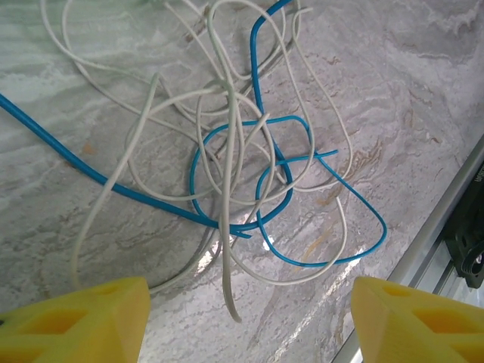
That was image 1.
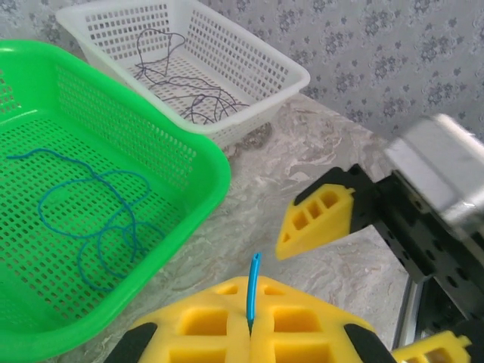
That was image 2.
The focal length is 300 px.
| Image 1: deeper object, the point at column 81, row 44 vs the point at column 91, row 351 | the point at column 81, row 44 |
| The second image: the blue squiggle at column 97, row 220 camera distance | 355 mm |
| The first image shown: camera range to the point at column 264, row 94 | 156 mm |
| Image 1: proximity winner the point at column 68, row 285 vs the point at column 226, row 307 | the point at column 68, row 285 |
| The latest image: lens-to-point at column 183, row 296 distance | 327 mm |
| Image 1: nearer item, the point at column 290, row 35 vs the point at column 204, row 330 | the point at column 204, row 330 |
